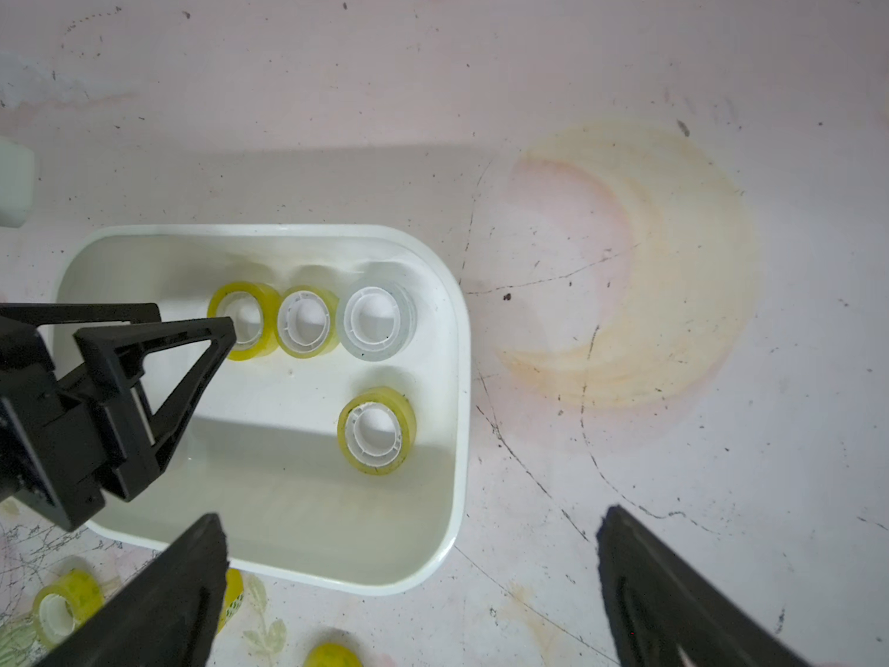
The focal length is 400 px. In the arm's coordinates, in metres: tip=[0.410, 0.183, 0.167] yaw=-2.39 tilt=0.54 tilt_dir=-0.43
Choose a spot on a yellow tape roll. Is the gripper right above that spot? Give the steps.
Yellow tape roll: at (376, 420)
Going straight down, the gripper lands at: (452, 434)
Offset right in the picture ≈ -0.056 m
Offset up in the picture ≈ -0.012 m (as if seen from straight overhead; perspective puts the point's pixel above the landing spot)
Picture right, in the arm's axes = (cos(yaw), sin(yaw)) = (cos(-2.39), sin(-2.39)) = (-0.731, -0.683)
Picture up, in the arm's axes = (-sin(yaw), cos(yaw)) = (0.683, -0.731)
Move = offset right × picture right + offset up × picture up = -0.056 × (-0.731, -0.683) + (-0.012) × (0.683, -0.731) = (0.033, 0.047) m
Goal = tip + move = (0.410, 0.183) + (0.033, 0.047) = (0.443, 0.230) m
Distance to move = √(0.033² + 0.047²) = 0.057 m
Lined up (within 0.02 m)? 0.057 ≥ 0.02, so no
